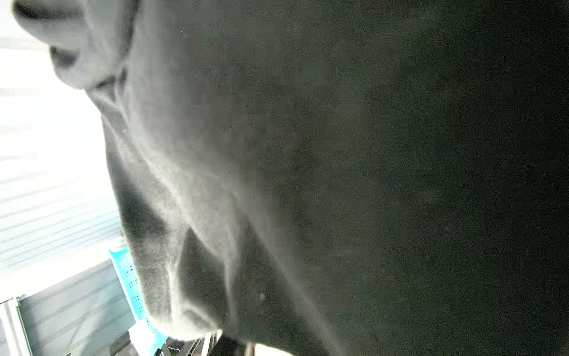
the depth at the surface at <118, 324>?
28 in

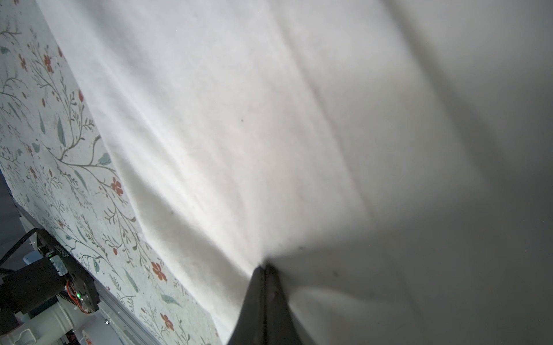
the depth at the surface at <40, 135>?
8 in

